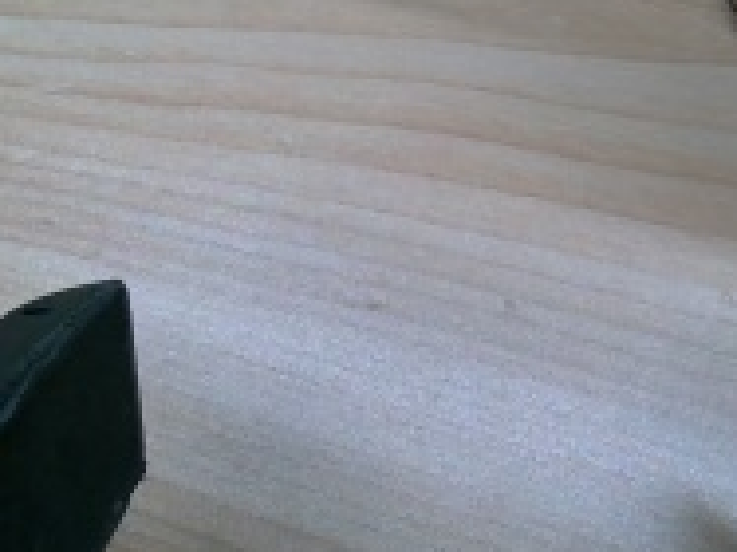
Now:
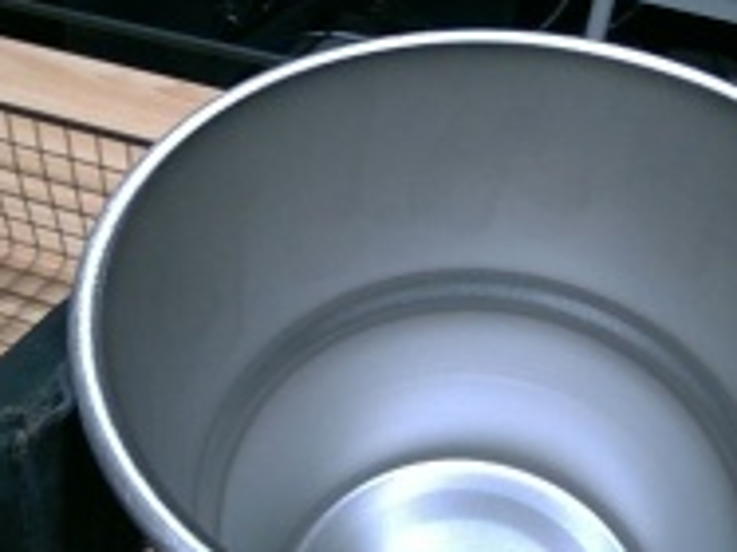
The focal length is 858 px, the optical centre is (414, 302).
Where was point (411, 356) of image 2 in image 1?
out of view
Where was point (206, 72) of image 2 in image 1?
out of view
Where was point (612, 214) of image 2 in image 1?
out of view
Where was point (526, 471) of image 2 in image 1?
out of view
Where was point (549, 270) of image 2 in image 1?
out of view
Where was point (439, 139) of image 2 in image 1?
out of view
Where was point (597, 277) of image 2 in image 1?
out of view
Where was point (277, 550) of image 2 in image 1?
out of view
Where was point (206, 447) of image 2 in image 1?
out of view
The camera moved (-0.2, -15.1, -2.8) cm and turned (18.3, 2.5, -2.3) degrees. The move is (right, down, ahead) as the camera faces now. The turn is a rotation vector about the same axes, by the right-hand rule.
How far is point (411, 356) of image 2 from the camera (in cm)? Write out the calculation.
Same point in image 1: out of view, so can't triangulate
Depth by eye ≈ 11.8 cm
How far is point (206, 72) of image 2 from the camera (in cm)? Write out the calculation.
Same point in image 1: out of view, so can't triangulate
Depth by eye ≈ 162.7 cm
